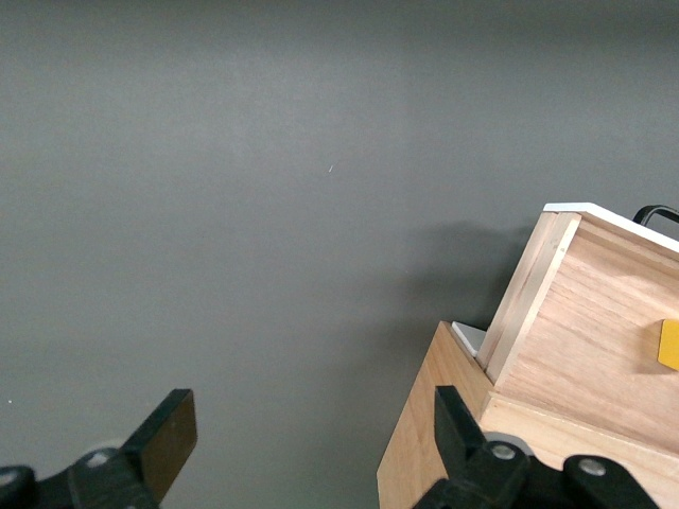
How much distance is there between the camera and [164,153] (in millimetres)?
534

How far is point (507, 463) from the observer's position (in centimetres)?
10.0

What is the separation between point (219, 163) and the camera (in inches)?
21.10

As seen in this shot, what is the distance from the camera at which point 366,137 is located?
527mm

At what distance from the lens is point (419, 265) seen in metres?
0.557

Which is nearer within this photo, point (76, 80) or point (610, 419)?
point (610, 419)

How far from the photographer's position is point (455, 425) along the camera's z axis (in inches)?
4.82

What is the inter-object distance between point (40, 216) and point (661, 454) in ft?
2.494

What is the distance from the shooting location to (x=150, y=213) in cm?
54.9

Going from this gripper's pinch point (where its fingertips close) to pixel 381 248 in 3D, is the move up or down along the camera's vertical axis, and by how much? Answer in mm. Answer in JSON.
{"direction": "up", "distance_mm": 76}

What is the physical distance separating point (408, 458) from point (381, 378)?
11.6 cm

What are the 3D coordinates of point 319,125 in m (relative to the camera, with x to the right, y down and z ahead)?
(-0.029, -0.171, 0.525)

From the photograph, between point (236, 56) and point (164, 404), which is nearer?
point (164, 404)

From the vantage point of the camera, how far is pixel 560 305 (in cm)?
43.8

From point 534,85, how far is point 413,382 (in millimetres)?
425

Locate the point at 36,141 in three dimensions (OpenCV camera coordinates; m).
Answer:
(-0.402, -0.154, 0.534)

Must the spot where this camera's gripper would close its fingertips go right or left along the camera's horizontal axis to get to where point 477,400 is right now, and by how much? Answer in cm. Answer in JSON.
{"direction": "right", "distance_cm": 13.7}

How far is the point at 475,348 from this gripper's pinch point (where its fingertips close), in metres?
0.351

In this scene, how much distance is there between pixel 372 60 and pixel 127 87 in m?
0.313

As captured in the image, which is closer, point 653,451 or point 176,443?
point 176,443

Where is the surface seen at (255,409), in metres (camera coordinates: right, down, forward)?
(-0.128, 0.221, 0.601)

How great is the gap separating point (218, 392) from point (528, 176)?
52.5 centimetres

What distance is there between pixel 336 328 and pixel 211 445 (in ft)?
0.871

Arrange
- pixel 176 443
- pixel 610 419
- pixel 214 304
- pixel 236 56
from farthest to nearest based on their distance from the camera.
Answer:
pixel 214 304 → pixel 236 56 → pixel 610 419 → pixel 176 443

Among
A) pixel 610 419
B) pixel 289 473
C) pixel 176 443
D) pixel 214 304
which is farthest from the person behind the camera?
pixel 289 473

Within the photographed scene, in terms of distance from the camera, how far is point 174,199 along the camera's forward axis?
545 mm

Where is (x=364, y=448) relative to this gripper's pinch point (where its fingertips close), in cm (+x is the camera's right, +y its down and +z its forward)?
(4.3, 21.9, 44.6)
